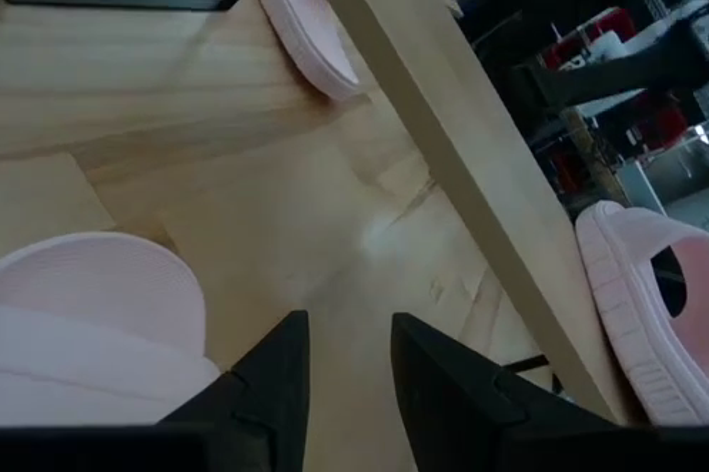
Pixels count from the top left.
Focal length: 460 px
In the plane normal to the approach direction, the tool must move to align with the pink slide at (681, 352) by 0.161 metres right and 0.057 metres down.
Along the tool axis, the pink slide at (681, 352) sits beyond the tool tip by 0.087 metres.
